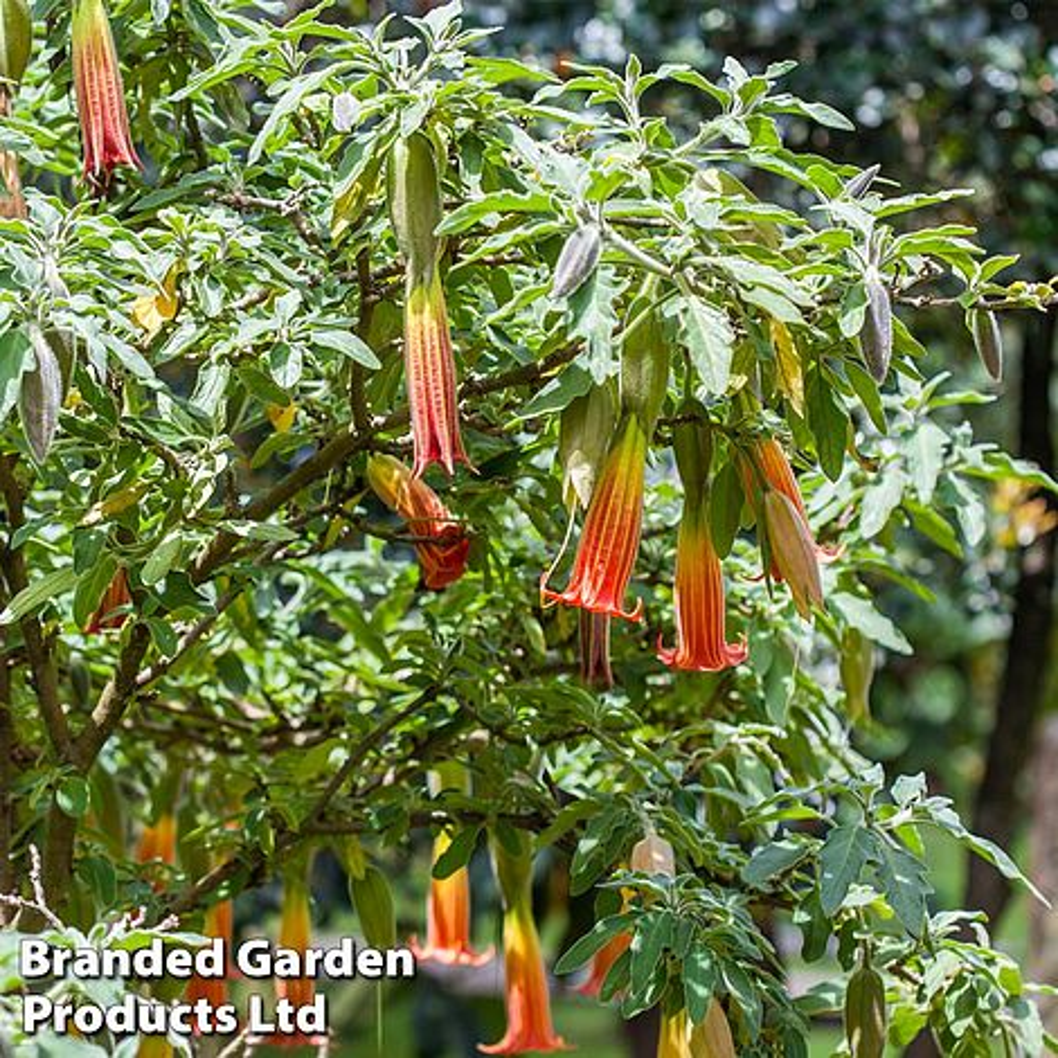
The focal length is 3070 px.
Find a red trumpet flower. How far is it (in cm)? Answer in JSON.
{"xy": [523, 962], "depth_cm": 203.4}
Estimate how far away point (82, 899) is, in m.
1.875
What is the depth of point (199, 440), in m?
1.660
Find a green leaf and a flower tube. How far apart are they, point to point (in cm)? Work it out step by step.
Green leaf: pixel (827, 424), depth ≈ 156.6 cm
Flower tube: pixel (426, 305), depth ≈ 151.2 cm
Difference in the image plane ≈ 21.0 cm
Depth difference = 156.6 - 151.2 = 5.4 cm
Straight-line distance = √(difference in the image plane² + depth difference²) = √(21.0² + 5.4²) = 21.7 cm
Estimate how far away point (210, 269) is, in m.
1.641
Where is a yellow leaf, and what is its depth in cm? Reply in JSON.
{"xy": [788, 365], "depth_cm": 153.4}
